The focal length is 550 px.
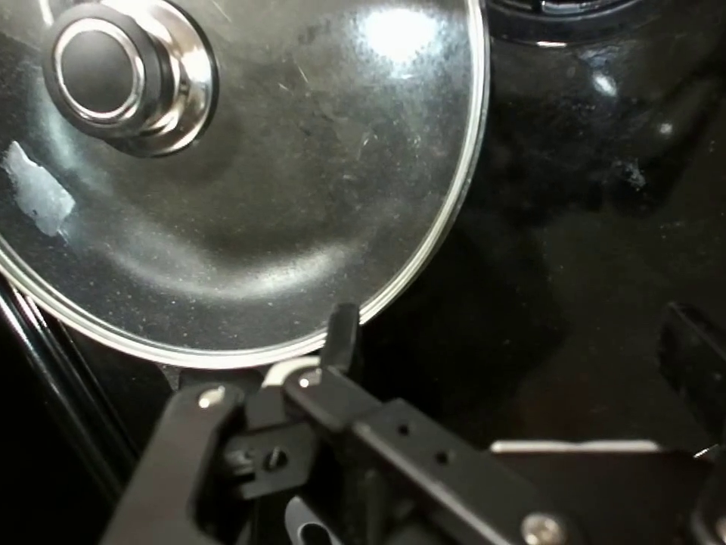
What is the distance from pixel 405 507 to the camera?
0.088 meters

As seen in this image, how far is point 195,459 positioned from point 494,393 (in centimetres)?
26.3

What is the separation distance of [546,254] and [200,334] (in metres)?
0.187

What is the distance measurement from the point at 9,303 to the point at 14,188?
140mm

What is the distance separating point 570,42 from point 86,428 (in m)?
0.391

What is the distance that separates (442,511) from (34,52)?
30.8 cm

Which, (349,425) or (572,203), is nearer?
(349,425)

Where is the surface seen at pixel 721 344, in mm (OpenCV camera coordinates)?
(86, 17, 127)

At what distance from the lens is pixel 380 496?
0.097 meters

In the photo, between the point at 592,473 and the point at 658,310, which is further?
the point at 658,310

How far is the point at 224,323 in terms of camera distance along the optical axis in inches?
11.30

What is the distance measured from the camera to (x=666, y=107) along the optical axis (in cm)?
26.9

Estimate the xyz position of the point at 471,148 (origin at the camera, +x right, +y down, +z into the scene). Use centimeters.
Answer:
(4.4, -5.0, 22.1)

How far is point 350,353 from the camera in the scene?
13.0 cm

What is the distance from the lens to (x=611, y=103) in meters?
0.275

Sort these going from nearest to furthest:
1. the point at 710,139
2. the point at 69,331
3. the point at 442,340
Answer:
the point at 710,139 → the point at 442,340 → the point at 69,331

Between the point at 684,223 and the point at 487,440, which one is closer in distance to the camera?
the point at 684,223

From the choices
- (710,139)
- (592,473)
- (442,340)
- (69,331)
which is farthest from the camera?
(69,331)

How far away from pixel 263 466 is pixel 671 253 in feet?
0.838

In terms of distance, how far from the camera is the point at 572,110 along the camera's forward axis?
0.921 feet

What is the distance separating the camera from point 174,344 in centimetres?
28.0

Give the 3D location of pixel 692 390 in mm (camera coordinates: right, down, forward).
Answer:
(85, 31, 137)

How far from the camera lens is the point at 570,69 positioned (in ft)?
0.907
